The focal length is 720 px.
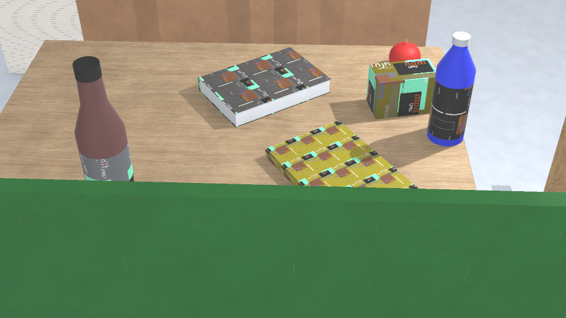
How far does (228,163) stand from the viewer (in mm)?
1304

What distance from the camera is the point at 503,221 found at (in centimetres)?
68.8

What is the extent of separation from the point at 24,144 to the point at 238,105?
0.41 metres

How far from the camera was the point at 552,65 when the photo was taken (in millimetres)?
2754

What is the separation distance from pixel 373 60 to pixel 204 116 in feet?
1.33

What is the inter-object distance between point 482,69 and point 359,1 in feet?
3.42

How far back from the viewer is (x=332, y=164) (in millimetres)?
1269

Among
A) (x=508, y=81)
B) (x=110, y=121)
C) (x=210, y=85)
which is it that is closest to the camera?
(x=110, y=121)

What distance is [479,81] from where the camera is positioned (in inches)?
105.21

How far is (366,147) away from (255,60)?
350 millimetres

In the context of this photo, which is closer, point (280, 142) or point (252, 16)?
point (280, 142)

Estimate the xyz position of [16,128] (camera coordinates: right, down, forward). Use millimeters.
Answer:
(-513, -59, 1391)

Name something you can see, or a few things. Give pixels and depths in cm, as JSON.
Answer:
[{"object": "box", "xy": [400, 88], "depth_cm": 136.9}, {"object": "bottle", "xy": [451, 93], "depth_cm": 126.5}, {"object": "book", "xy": [263, 86], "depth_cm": 144.1}]

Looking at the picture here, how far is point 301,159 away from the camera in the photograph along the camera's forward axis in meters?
1.28

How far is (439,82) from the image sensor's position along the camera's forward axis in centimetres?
127.1

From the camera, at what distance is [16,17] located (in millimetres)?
2578

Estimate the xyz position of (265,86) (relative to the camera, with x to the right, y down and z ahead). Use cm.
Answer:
(-3.5, -14.4, 143.9)

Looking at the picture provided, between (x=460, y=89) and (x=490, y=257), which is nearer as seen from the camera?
(x=490, y=257)
